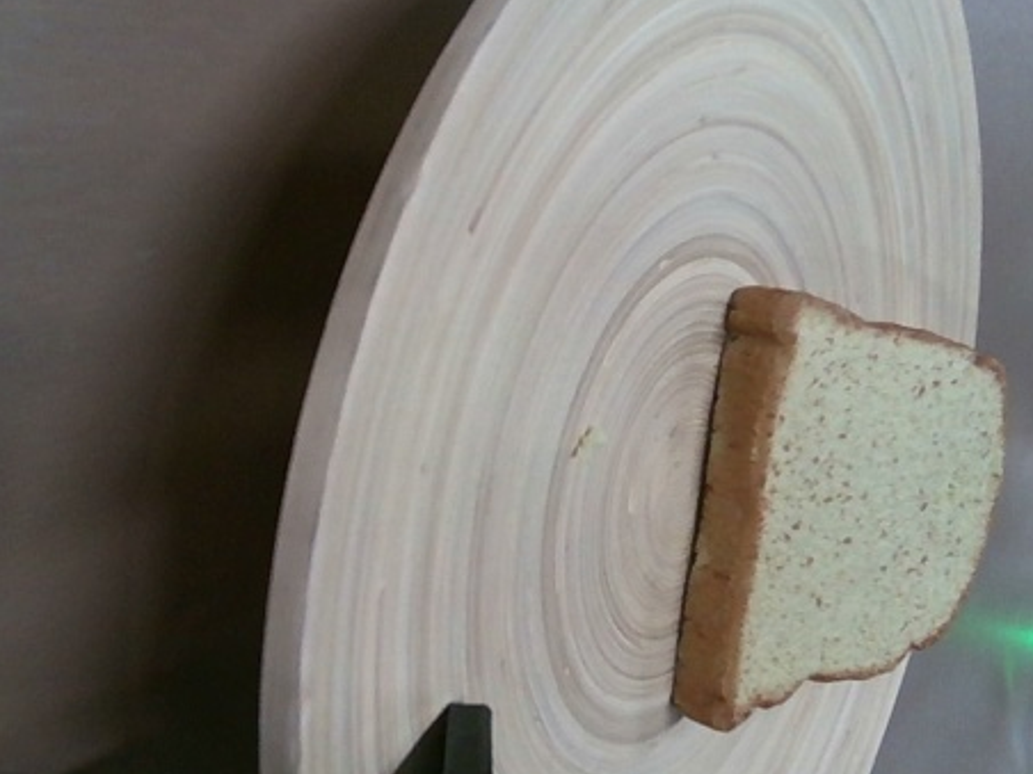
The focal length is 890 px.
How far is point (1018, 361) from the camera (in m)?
0.60
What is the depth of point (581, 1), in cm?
13.5
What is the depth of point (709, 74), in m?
0.18
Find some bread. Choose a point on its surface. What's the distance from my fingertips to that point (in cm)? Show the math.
Where the fingertips would meet: at (408, 755), depth ≈ 16.4 cm
Bread: at (855, 455), depth ≈ 23.7 cm
Forward = object depth - fingertip depth = 23.7 - 16.4 = 7.3 cm
Right of the fingertips ≈ 11.5 cm
Down from the fingertips ≈ -5.3 cm
Distance = sqrt(forward^2 + right^2 + down^2) = sqrt(7.3^2 + 11.5^2 + (-5.3)^2) = 14.6 cm
